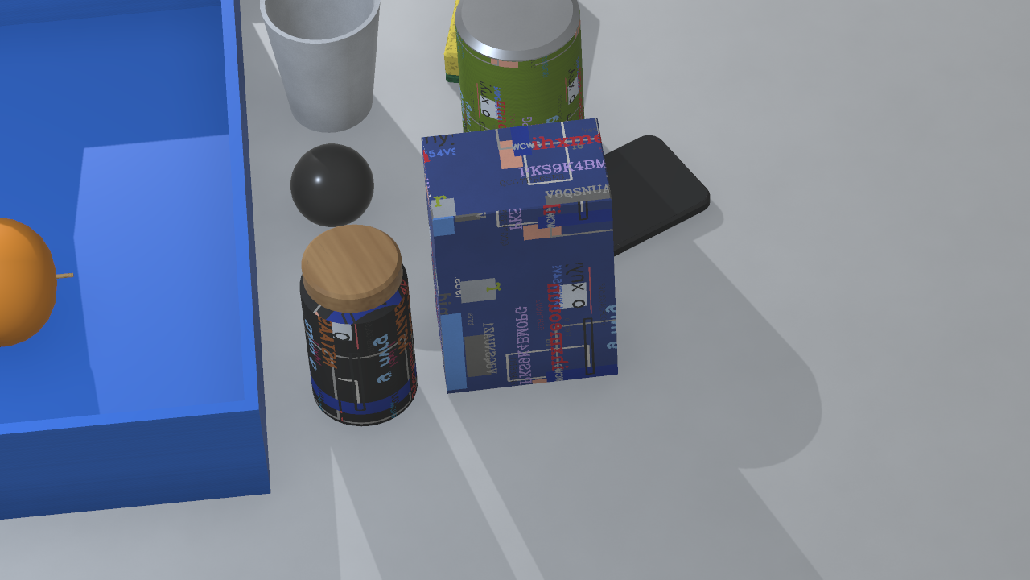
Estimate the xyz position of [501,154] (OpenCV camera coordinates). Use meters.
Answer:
(-0.007, -0.075, 2.222)

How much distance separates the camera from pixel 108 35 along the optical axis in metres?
2.506

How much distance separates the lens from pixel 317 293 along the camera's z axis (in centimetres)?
221.2

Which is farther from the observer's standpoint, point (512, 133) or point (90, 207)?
point (90, 207)

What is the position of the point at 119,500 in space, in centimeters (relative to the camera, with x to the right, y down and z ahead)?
(-22.3, 11.9, 225.6)

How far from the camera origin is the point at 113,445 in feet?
7.280

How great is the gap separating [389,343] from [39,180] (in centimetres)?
30.3

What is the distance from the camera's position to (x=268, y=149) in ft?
8.003

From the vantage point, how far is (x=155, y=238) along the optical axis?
2.391 meters

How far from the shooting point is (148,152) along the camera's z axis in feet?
7.998

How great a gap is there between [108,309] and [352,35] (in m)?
0.218

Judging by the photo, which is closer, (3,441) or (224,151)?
(3,441)

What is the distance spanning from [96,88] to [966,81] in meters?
0.537

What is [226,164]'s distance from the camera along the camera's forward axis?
2.428 metres

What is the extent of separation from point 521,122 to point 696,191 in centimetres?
11.4

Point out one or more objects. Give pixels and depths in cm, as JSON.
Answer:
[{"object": "box", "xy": [521, 254], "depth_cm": 222.2}, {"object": "ball", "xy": [331, 185], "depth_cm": 235.8}]

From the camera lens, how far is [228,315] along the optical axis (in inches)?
92.47
